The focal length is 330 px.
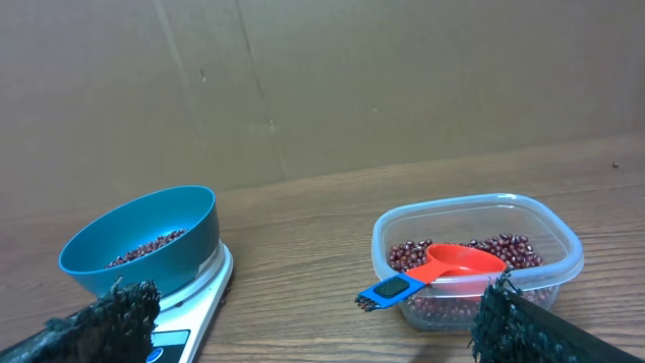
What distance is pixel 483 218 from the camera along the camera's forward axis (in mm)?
335

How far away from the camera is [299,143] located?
24.61 inches

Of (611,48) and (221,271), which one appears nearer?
(221,271)

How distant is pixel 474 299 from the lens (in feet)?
0.808

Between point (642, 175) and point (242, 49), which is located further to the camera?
point (242, 49)

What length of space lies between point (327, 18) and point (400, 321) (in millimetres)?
454

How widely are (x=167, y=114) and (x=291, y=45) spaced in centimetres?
27.8

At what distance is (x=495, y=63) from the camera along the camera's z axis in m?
0.526

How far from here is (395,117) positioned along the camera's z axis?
584 mm

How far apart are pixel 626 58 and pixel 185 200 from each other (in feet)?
2.251

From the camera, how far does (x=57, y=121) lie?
2.181 ft

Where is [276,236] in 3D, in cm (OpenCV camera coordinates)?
(-6.7, 8.0, 48.1)

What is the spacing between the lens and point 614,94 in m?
0.527

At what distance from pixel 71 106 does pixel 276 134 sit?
417 mm

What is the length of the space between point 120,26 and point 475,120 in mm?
640

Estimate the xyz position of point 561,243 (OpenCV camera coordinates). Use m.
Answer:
(0.194, 0.051, 0.268)

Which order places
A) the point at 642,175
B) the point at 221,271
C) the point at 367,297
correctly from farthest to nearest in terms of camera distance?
the point at 642,175, the point at 221,271, the point at 367,297

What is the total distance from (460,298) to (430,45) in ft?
1.378

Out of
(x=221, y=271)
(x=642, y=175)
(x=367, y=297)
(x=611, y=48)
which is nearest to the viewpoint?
(x=367, y=297)

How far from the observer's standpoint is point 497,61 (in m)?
0.525

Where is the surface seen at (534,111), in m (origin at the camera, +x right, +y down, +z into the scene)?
(0.357, -0.118, 0.552)

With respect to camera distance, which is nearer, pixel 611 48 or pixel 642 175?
pixel 642 175

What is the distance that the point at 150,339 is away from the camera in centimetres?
9.2
